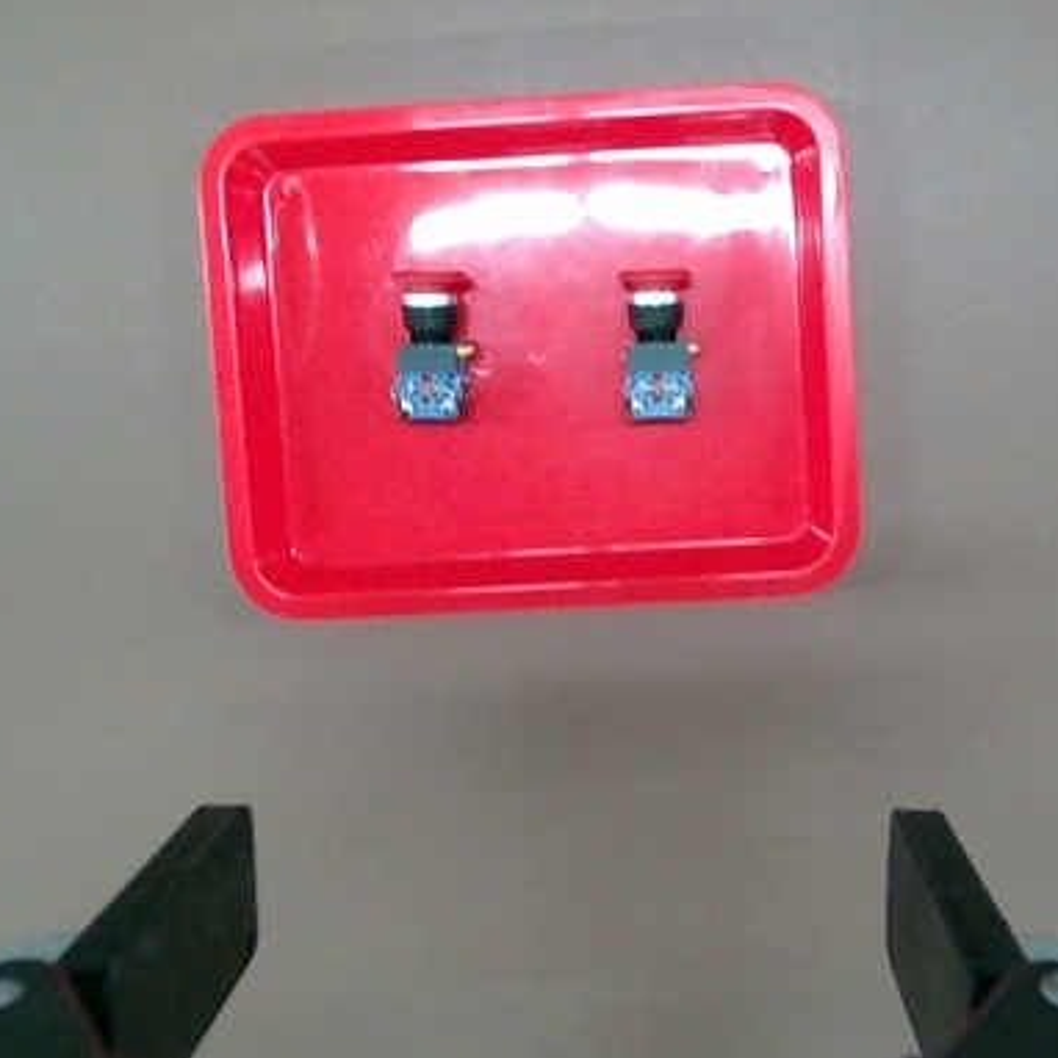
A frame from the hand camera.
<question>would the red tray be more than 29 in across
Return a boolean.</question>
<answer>false</answer>
